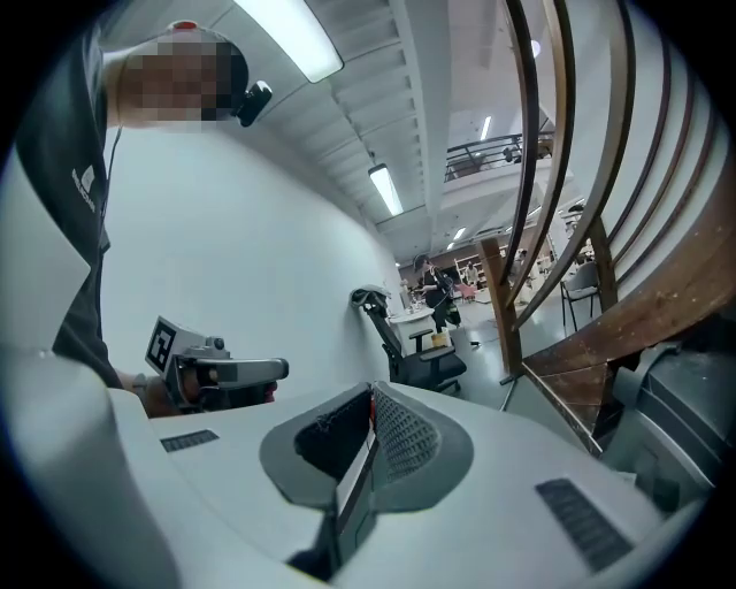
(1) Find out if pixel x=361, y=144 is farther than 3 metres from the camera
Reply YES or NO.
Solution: NO
